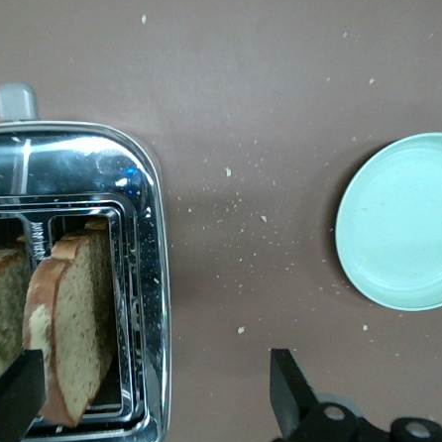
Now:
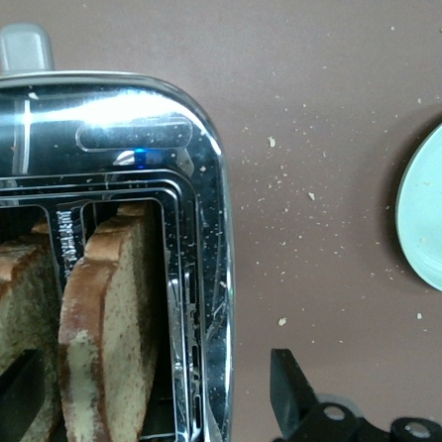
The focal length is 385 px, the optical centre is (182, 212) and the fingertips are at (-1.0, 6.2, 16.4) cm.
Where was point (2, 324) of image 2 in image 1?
out of view
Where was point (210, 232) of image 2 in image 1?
[145, 240]
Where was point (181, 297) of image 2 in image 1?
[125, 290]
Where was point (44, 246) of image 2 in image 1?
[23, 250]
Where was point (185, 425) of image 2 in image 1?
[130, 397]
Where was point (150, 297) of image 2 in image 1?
[108, 295]
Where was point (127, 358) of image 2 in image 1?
[80, 335]
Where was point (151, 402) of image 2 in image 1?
[106, 381]
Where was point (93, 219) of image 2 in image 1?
[62, 230]
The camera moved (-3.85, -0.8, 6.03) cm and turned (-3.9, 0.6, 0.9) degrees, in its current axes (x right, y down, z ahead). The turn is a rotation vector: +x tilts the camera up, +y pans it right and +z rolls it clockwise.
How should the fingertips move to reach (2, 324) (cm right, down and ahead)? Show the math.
In image 1: out of view, so can't triangulate
Depth ≈ 16.2 cm
Right of the camera = (x − centre x) × depth / focal length = (2 − 182) × 16.2 / 385 = -7.6 cm
Down from the camera = (y − centre y) × depth / focal length = (324 − 212) × 16.2 / 385 = 4.7 cm
From the fingertips = (right, down, depth) − fingertips = (-7.6, 4.7, 16.2) − (-1.0, 6.2, 16.4) = (-6.6, -1.5, -0.2) cm
If I closed now, would that point be between the fingertips? no
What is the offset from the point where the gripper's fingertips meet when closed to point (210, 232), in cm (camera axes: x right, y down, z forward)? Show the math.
In image 1: (145, 240)
Lens distortion: small
Corrected for the turn = (145, 240) rotated by (3.9, -0.6, -0.9) degrees = (141, 214)
Disparity in x = 141 − 210 = -69 px
Pixels from centre = 141 − 182 = -41 px
Depth = (focal length × move right − pixels from centre × move ahead) / disparity = (385 × (-3.85) − (-41) × 6.03) / (-69) = (-1482.25 − (-247.23)) / (-69) = -1235.02 / (-69) = 17.9 cm
Right of the camera = (x − centre x) × depth / focal length = (210 − 182) × 17.9 / 385 = 1.3 cm
Down from the camera = (y − centre y) × depth / focal length = (232 − 212) × 17.9 / 385 = 0.9 cm
From the fingertips = (right, down, depth) − fingertips = (1.3, 0.9, 17.9) − (-1.0, 6.2, 16.4) = (2.3, -5.3, 1.5) cm
If I closed now, would that point be between the fingertips? no
